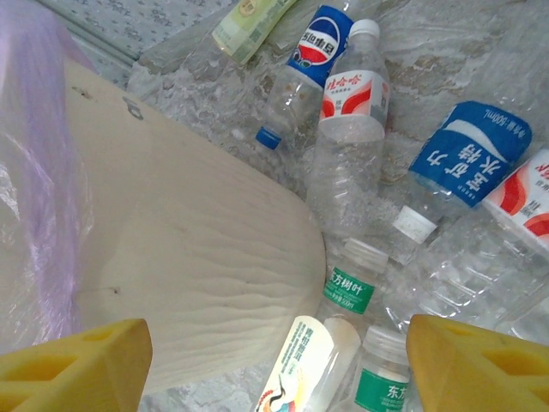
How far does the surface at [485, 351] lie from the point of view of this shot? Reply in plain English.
From the lens, the surface at [485, 351] is about 69 millimetres away.
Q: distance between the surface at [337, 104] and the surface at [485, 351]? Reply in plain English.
The surface at [337, 104] and the surface at [485, 351] sit about 287 millimetres from each other.
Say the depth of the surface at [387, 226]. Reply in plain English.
The camera's distance to the surface at [387, 226] comes out to 330 millimetres.
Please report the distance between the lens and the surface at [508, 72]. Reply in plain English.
The estimated depth of the surface at [508, 72] from the camera is 293 millimetres.
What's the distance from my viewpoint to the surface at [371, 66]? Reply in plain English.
From where the picture was taken, the surface at [371, 66] is about 323 millimetres away.
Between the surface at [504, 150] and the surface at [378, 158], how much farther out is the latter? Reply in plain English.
With the surface at [504, 150] set to zero depth, the surface at [378, 158] sits at 86 millimetres.
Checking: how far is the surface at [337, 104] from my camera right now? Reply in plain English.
The surface at [337, 104] is at a depth of 325 millimetres.
